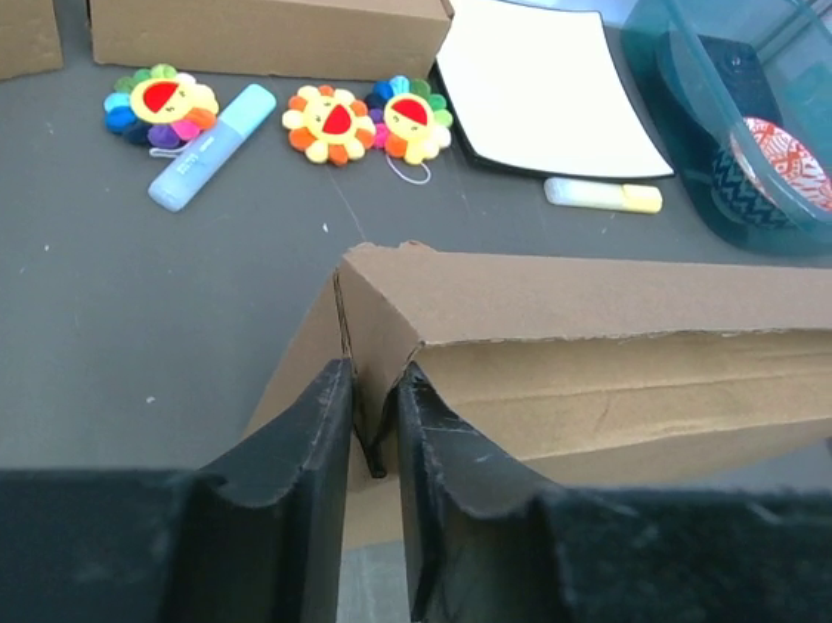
[request] In 'from the camera, the orange-and-yellow flower toy near (331, 126) is on the ___ of the rainbow flower toy near (157, 107)', which option is correct, left or right?
[reply] Right
[request] From the camera's view, which side of the rainbow flower toy near (157, 107) should you push, right or left, to slide it toward the orange-and-yellow flower toy near (331, 126)?
[reply] Left
